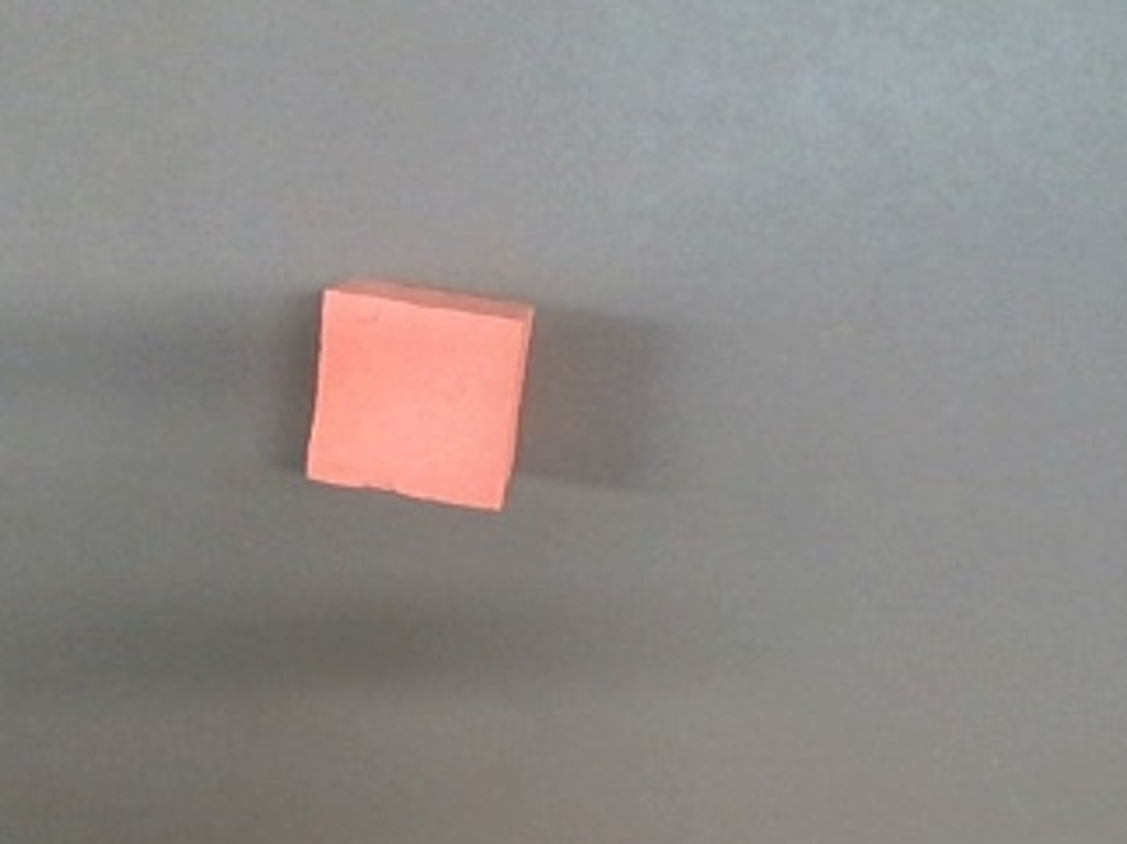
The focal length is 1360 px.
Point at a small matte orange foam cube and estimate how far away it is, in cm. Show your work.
Position in the image: (425, 365)
Endpoints: (319, 379), (517, 407)
Span in pixels = √((517 − 319)² + (407 − 379)²) = 200 px
True span ≈ 6.1 cm
Depth = focal length × true span ÷ span in pixels = 1360 × 6.1 ÷ 200 = 41.5 cm
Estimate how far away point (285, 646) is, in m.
0.50
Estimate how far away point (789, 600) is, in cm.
48.7
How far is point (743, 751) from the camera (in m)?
0.50
